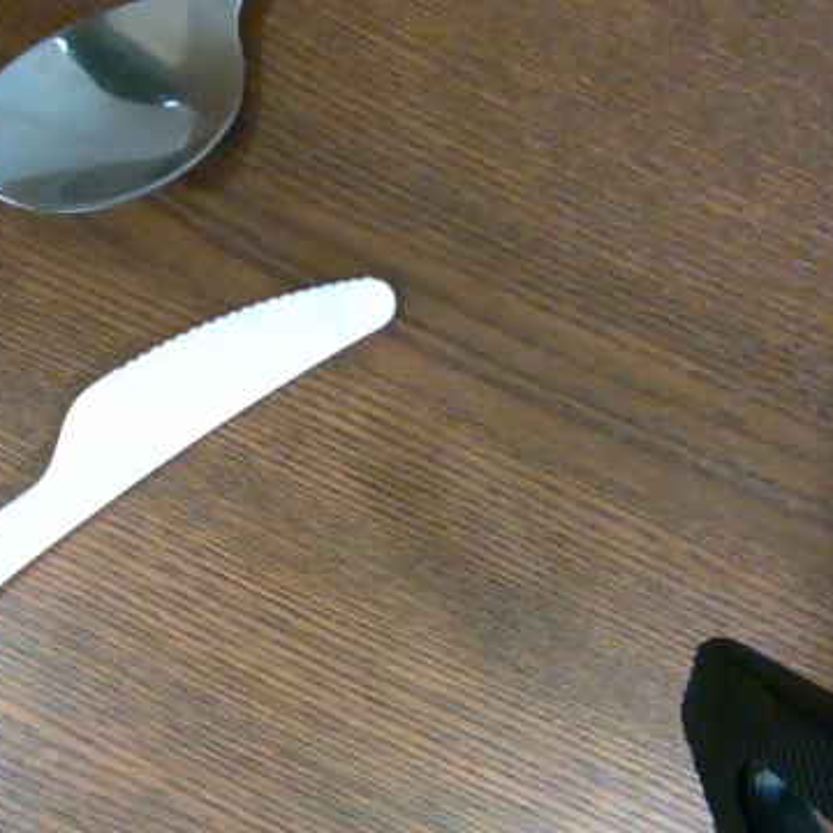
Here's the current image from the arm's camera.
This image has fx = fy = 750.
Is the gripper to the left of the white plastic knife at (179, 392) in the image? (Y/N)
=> N
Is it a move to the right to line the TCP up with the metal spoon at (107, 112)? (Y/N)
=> N
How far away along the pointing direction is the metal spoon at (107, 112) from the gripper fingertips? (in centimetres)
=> About 9 centimeters
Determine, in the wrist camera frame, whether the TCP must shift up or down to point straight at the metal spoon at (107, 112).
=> Up
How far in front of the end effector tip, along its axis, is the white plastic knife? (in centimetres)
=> About 8 centimeters
